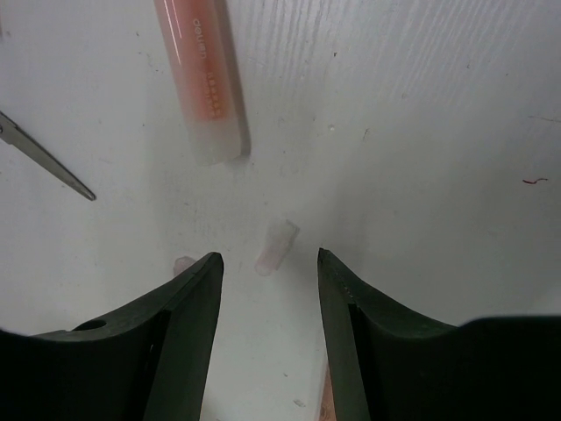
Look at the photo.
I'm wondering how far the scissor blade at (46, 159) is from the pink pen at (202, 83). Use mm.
138 millimeters
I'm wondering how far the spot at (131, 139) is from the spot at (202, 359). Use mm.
123 millimeters
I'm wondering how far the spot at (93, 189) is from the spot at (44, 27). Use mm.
87 millimeters
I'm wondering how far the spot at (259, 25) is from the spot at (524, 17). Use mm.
88 millimeters
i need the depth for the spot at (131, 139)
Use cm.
18.1 centimeters
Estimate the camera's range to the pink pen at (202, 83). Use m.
0.132 meters
